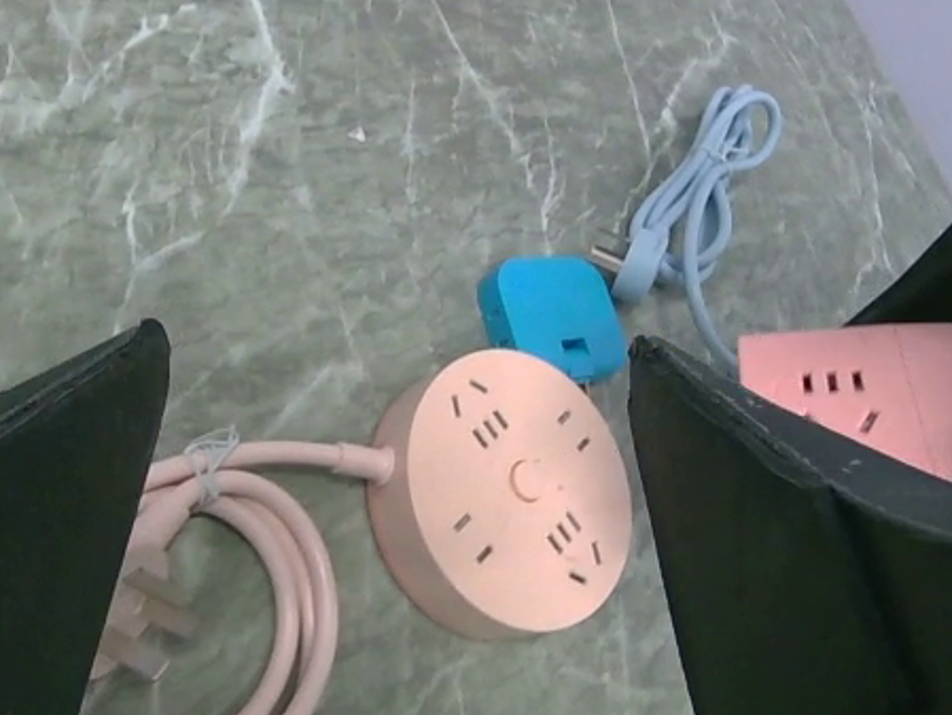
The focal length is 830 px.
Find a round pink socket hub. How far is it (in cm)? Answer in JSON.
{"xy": [503, 512], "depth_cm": 28.6}
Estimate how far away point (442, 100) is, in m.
0.41
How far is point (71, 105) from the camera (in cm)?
29.7
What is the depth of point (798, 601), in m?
0.08
